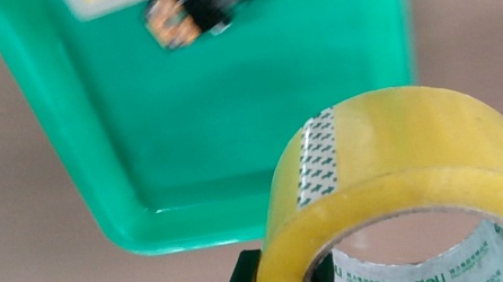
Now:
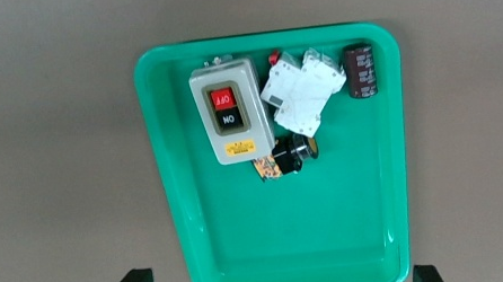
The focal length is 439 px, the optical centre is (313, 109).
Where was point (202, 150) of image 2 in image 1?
[72, 14]
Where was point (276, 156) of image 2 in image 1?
[183, 0]
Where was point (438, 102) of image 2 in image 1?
out of view
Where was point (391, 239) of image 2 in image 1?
hidden
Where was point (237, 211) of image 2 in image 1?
[150, 113]
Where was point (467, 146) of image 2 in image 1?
out of view
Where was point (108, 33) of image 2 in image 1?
out of view
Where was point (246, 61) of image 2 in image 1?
out of view
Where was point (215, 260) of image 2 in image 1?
[136, 191]
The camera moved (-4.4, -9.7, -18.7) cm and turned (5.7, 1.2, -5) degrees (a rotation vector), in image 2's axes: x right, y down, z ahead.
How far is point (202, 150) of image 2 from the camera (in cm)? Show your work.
Same point in image 1: (72, 14)
Lens distortion: small
Without the rotation = (72, 14) rotated by (-5.7, -1.2, 5) degrees = (72, 37)
Shift in x = 72 − 202 = -130 px
Pixels from centre = 72 − 313 = -241 px
Depth = (focal length × move right − pixels from centre × move ahead) ÷ shift = (439 × (-4.4) − (-241) × (-18.7)) ÷ (-130) = (-1931.6 − 4506.7) ÷ (-130) = -6438.3 ÷ (-130) = 49.5 cm
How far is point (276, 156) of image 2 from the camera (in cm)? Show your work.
Same point in image 1: (183, 0)
Lens distortion: small
Without the rotation = (183, 0) rotated by (-5.7, -1.2, 5) degrees = (184, 34)
Shift in y = 34 − 156 = -122 px
Pixels from centre = 34 − 109 = -75 px
Depth = (focal length × move down − pixels from centre × move ahead) ÷ shift = (439 × (-9.7) − (-75) × (-18.7)) ÷ (-122) = (-4258.3 − 1402.5) ÷ (-122) = -5660.8 ÷ (-122) = 46.4 cm
